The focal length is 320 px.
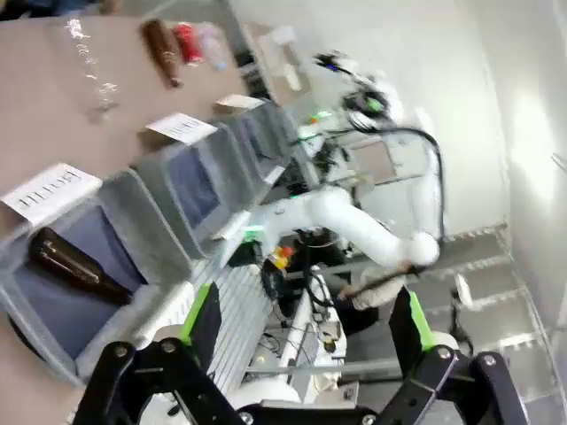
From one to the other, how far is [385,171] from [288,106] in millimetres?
1283

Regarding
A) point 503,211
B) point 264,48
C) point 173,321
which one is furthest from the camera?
point 503,211

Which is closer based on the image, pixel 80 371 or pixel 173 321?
pixel 80 371

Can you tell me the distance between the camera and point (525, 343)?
7.080 feet

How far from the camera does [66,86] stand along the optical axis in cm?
45.2

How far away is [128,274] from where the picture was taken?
1.712 feet

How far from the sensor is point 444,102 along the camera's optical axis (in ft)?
9.943

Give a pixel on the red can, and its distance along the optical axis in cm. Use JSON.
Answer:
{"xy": [187, 42], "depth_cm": 77.6}

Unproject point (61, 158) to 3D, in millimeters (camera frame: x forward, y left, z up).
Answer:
(435, 366, 98)

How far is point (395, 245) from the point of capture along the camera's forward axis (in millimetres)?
1011

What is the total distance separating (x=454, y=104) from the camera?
2997 millimetres

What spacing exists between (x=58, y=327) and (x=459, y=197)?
13.224 feet

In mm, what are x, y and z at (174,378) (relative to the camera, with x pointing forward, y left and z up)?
(86, 33, -49)

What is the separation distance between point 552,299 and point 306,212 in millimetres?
2701

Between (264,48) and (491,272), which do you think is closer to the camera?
(264,48)

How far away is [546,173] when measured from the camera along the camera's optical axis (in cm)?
206.8

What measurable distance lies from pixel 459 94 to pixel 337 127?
5.910 feet

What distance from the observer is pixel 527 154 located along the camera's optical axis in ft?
7.743
